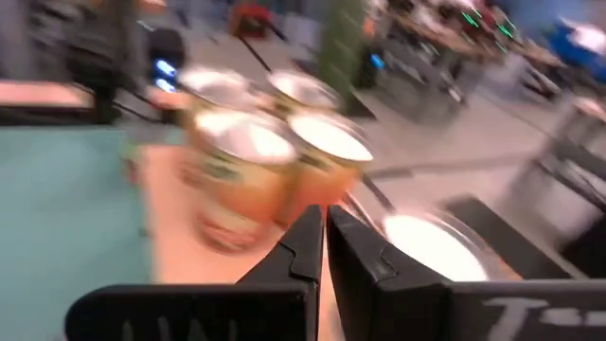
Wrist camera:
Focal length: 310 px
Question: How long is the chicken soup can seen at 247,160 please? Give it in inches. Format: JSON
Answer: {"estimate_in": 4.3}

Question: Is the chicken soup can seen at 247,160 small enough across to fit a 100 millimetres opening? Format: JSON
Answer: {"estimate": true}

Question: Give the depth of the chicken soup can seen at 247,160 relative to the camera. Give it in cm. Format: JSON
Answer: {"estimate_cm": 19.8}

